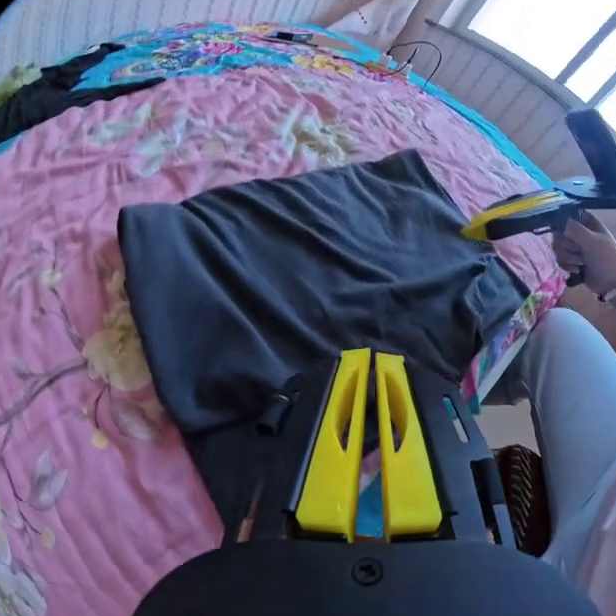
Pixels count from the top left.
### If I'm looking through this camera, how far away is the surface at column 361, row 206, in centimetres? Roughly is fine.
Looks like 45 centimetres.

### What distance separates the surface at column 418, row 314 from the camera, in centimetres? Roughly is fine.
Looks like 36 centimetres.

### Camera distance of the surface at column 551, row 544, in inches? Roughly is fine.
8 inches from the camera.

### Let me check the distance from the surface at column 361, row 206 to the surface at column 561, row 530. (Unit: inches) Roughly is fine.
About 24 inches apart.

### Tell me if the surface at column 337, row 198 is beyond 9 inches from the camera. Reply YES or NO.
YES.

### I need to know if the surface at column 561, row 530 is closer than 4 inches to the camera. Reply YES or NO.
NO.

